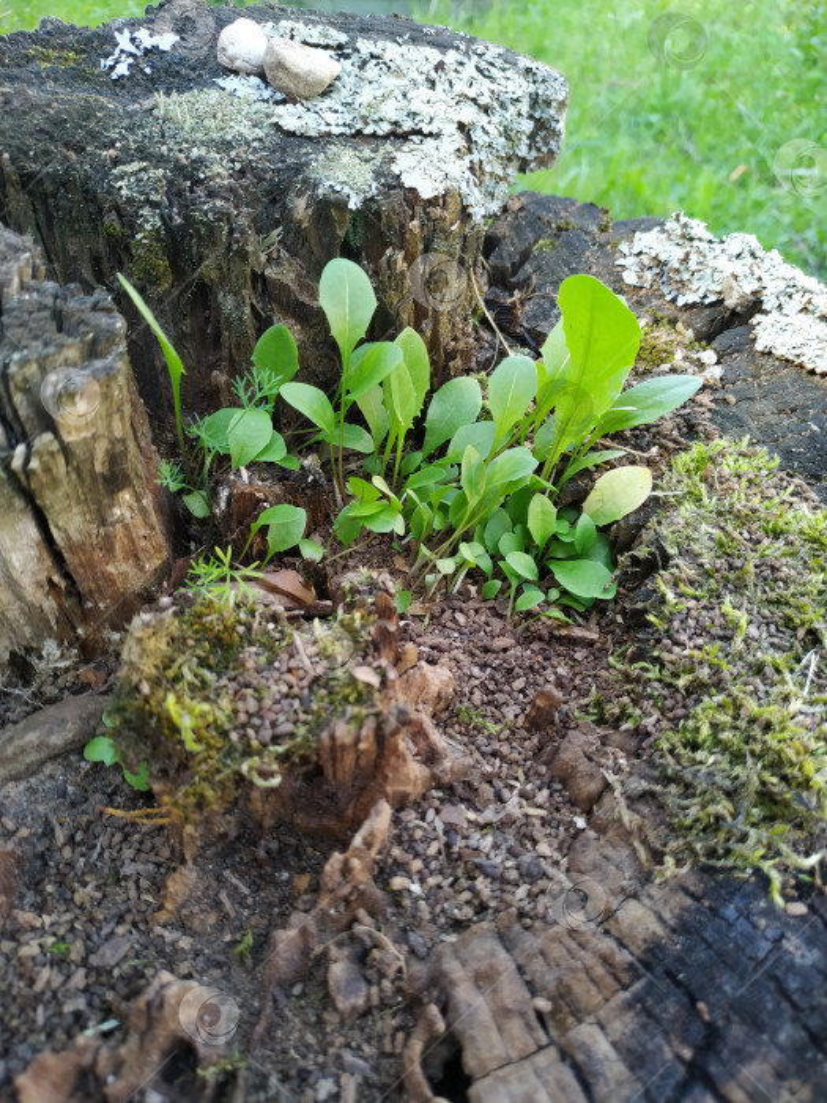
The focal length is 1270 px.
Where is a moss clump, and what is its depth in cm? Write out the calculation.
Position in the image: (230, 698)
Edges: (114, 736), (363, 648)
Size in pixels = √((363 − 114)² + (736 − 648)²) = 264 px
Physical size ≈ 7.6 cm
Depth = focal length × physical size / size in pixels = 1270 × 7.6 / 264 = 36.6 cm
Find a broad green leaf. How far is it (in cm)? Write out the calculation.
Position in the image: (591, 356)
Edges: (555, 459), (602, 284)
Size in pixels = √((602 − 555)² + (459 − 284)²) = 181 px
Physical size ≈ 6.3 cm
Depth = focal length × physical size / size in pixels = 1270 × 6.3 / 181 = 44.2 cm
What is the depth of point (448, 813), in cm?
39.1
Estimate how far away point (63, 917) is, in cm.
36.7
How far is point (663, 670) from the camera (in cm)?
41.5
